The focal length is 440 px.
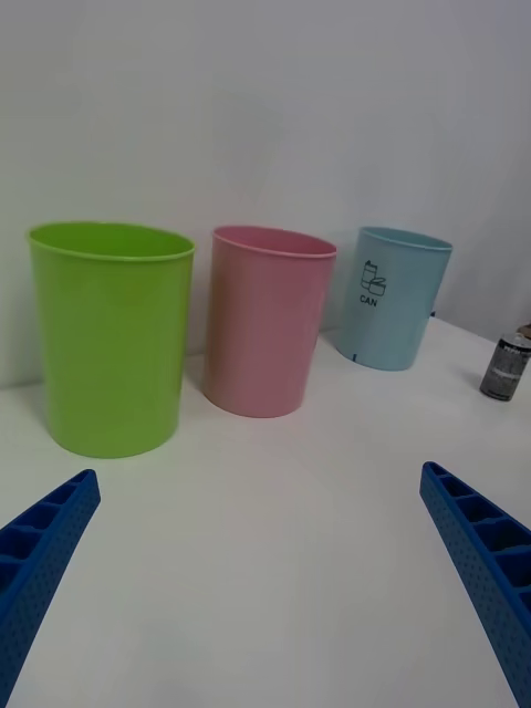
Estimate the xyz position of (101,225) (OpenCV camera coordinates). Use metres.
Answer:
(-0.179, -0.144, 0.475)

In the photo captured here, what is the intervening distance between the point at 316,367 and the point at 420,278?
0.205 m

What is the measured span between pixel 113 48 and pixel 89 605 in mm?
511

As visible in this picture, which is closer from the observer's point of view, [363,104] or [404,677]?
[404,677]

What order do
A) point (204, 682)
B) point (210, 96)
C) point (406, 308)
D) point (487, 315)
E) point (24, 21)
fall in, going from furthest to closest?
point (487, 315), point (406, 308), point (210, 96), point (24, 21), point (204, 682)

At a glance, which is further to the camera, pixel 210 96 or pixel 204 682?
pixel 210 96

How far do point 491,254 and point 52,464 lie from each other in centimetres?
112.0

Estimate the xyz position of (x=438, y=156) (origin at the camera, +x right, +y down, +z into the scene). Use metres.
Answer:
(0.335, -0.383, 0.827)

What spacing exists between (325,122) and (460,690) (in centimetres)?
66.8

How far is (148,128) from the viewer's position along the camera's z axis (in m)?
0.493

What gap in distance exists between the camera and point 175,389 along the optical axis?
18.08 inches

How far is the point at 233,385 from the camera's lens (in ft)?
1.720

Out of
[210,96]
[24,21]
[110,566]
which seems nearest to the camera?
[110,566]

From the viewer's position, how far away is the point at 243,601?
31.9 centimetres

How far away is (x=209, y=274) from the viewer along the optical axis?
1.940ft

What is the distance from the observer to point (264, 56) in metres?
0.536

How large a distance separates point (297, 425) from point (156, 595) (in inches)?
10.39

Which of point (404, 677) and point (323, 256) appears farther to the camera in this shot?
point (323, 256)

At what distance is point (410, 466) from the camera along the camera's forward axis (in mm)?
484

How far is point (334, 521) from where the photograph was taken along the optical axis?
15.69 inches

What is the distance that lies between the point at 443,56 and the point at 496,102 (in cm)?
20.9

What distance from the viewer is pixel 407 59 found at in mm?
670

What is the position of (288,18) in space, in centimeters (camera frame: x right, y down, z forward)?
(3.0, -41.8, 53.2)
